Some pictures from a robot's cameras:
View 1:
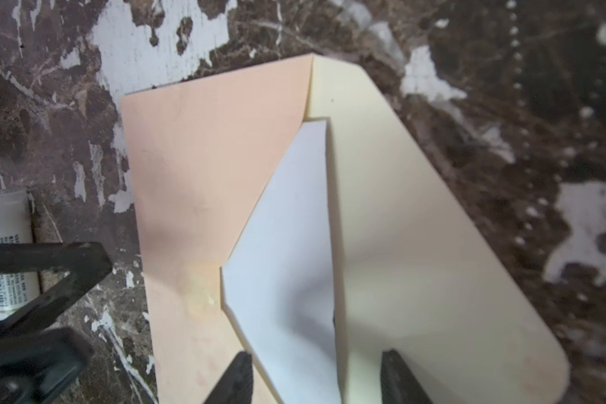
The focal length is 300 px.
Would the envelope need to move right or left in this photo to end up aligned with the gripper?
Right.

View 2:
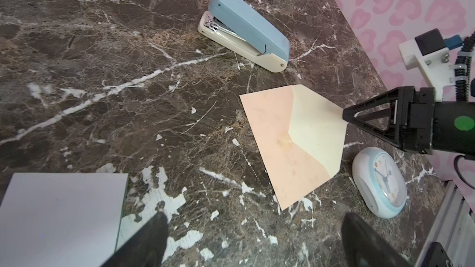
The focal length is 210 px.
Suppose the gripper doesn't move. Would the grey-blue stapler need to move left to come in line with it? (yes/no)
No.

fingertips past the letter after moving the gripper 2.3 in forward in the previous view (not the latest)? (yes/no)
Yes.

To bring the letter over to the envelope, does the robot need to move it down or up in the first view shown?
Up.

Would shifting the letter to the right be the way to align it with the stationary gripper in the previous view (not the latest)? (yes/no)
Yes.

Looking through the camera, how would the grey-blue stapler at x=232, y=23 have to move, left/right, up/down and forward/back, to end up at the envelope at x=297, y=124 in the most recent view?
Right by 4.1 in; down by 5.5 in; forward by 1.9 in.

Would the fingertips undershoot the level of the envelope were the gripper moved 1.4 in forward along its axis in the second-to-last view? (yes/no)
Yes.

